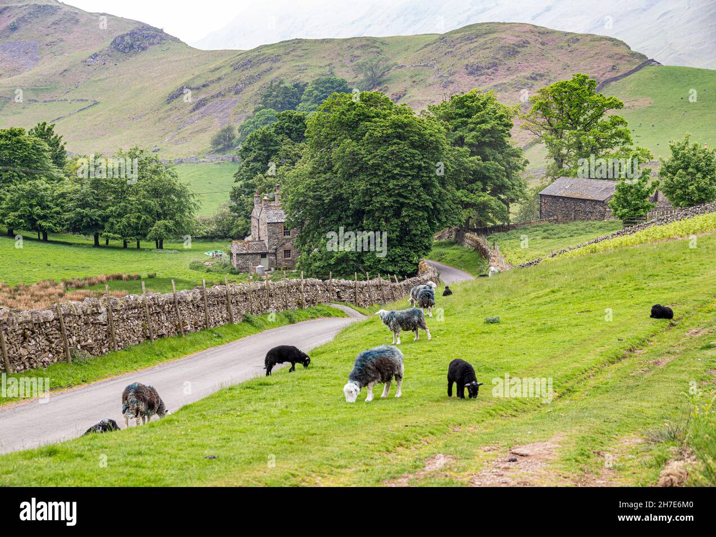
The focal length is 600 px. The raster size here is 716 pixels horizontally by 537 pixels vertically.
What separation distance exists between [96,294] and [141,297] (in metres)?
26.6

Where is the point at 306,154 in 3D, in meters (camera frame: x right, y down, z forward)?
(-6.06, -13.35, 70.99)

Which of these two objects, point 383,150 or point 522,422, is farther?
point 383,150

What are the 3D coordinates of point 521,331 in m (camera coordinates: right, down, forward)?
(7.61, 2.94, 28.17)

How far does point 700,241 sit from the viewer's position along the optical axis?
43.6 metres

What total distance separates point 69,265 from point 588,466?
70904mm

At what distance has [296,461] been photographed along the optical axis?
11513 millimetres

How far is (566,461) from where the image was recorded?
11.5 meters

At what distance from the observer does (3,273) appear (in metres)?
61.7

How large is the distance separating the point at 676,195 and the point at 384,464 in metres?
71.5

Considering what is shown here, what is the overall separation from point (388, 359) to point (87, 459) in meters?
8.47

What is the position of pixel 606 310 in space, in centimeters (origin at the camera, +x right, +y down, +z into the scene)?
(1238, 209, 3020)

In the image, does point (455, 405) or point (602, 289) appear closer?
point (455, 405)

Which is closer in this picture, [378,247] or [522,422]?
[522,422]

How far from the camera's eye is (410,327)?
26552 mm

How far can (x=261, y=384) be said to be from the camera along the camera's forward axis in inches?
844

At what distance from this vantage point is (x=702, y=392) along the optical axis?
16.3 meters

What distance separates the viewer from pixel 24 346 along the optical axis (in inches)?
1008

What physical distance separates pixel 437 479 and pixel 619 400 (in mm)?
9529

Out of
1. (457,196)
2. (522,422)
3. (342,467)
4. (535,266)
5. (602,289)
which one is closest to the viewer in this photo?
(342,467)

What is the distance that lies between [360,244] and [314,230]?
6.23 metres

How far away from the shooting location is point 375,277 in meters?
60.3
